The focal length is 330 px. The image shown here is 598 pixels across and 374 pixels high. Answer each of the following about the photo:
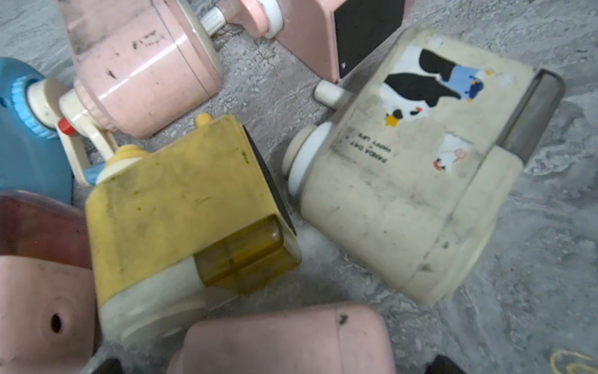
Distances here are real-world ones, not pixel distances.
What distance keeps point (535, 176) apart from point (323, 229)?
0.335 feet

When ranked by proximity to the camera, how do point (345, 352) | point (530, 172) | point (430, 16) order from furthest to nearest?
point (430, 16)
point (530, 172)
point (345, 352)

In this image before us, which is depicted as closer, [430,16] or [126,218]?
[126,218]

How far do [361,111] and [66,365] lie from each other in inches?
6.41

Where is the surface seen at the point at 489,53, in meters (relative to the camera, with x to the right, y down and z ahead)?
(0.073, -0.048, 0.130)

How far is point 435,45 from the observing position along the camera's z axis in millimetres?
135

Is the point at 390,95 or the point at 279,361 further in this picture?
the point at 390,95

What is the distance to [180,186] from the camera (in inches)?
5.00

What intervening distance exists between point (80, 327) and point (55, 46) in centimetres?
21.6

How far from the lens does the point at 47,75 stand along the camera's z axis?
0.240 meters

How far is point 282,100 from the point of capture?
7.53 inches

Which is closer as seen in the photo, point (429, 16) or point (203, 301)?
point (203, 301)

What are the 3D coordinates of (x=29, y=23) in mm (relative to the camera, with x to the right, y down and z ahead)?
(-232, -130, 269)

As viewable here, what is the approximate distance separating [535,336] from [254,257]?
0.114 m

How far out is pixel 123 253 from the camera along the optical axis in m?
0.121

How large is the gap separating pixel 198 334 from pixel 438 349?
0.097 meters

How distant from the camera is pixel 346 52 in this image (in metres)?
0.167

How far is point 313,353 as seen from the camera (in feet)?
0.279

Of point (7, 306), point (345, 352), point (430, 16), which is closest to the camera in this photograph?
point (345, 352)

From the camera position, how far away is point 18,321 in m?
0.119

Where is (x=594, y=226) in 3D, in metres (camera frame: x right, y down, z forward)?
(0.122, 0.016, 0.141)

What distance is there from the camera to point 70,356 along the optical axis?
0.139m

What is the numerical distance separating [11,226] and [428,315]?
0.595 feet
